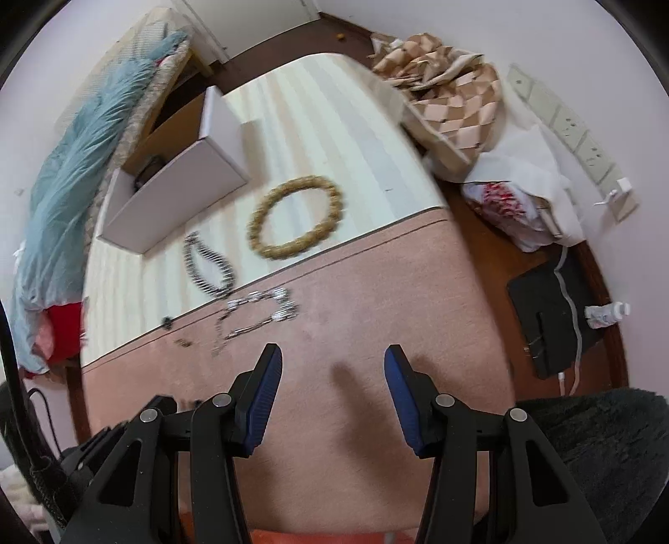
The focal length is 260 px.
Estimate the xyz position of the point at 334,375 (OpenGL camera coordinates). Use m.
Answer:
(0.001, -0.059, -0.160)

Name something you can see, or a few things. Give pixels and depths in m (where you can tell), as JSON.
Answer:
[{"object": "dark chain bracelet", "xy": [208, 268]}, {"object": "checked cushion", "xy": [452, 104], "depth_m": 0.470}, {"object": "gold beaded bracelet", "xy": [297, 218]}, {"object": "power strip", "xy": [564, 121]}, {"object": "white open box", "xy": [175, 196], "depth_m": 0.207}, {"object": "silver chain", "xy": [255, 314]}]

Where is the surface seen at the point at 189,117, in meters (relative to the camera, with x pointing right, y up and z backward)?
(-0.173, 0.201, -0.227)

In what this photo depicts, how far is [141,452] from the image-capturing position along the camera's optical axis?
0.046 metres

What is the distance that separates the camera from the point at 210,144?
17.3cm

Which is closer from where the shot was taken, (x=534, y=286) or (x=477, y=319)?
(x=477, y=319)

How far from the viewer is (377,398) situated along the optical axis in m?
0.149

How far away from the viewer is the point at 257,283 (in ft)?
0.639

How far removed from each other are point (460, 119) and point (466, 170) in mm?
127

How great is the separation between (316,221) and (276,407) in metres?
0.141

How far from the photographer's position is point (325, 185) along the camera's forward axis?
0.643 feet

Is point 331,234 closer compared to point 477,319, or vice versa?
point 477,319

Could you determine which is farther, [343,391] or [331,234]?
[331,234]

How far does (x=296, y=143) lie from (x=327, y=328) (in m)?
0.180

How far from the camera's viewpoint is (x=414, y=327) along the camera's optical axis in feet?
0.504

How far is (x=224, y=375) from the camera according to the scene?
0.184 m

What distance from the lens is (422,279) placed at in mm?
160

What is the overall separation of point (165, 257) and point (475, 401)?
313mm
